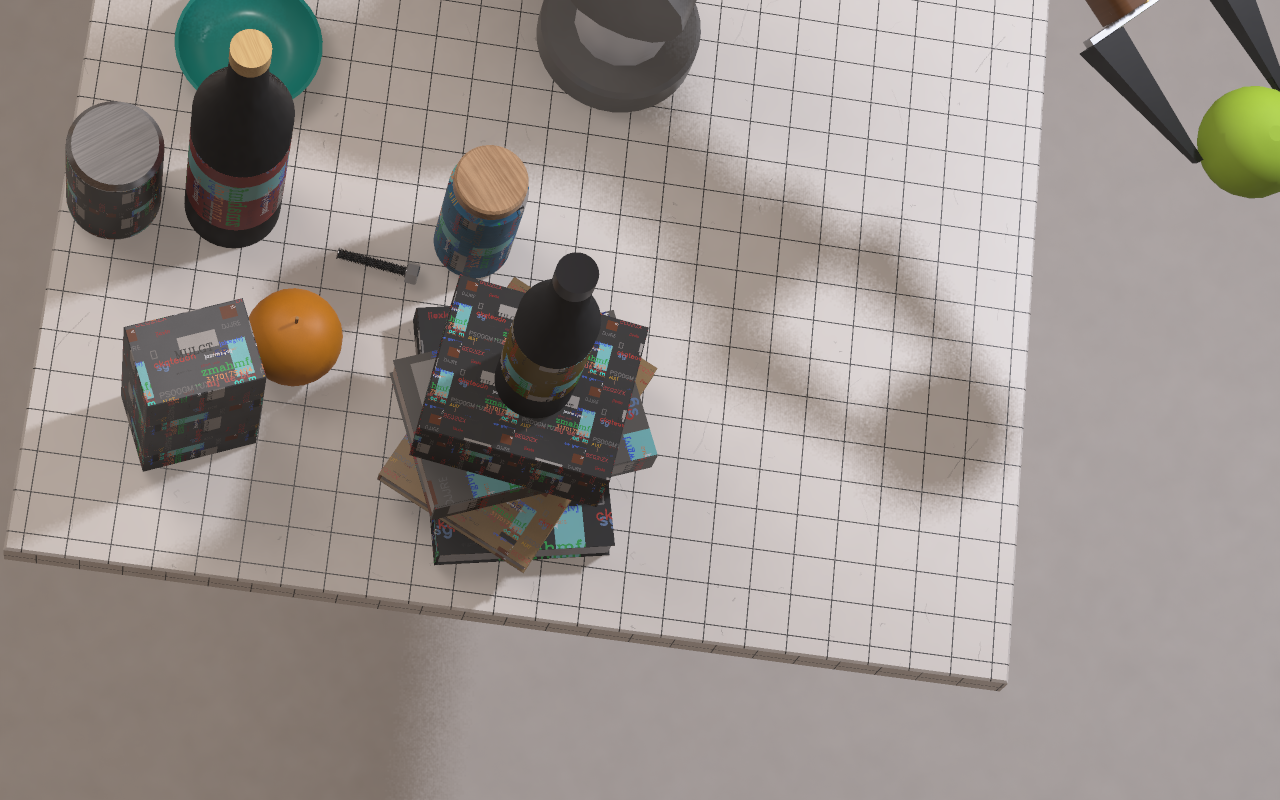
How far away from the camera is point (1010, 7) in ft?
9.342

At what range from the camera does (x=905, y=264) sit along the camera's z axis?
2.759m

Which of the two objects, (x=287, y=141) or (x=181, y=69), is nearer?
(x=287, y=141)

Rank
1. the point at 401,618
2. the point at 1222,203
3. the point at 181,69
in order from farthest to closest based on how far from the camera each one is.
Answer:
the point at 1222,203
the point at 401,618
the point at 181,69

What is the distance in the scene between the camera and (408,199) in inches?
106.67

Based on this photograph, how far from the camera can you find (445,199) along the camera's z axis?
2.608m

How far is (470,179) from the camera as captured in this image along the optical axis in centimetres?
257.1

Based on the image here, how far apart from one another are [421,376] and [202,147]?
0.795ft

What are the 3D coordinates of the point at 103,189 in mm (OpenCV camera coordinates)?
(-404, -159, 2559)

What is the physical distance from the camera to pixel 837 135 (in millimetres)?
2786

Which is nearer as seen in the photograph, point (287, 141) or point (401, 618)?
point (287, 141)

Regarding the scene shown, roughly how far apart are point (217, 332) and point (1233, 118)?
75.7 centimetres

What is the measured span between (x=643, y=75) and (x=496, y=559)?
0.416m

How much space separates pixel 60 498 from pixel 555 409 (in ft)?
1.292

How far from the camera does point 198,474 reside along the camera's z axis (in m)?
2.612

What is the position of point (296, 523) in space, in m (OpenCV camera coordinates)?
(-0.264, 0.095, 2.612)

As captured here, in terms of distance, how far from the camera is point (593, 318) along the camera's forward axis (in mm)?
2378
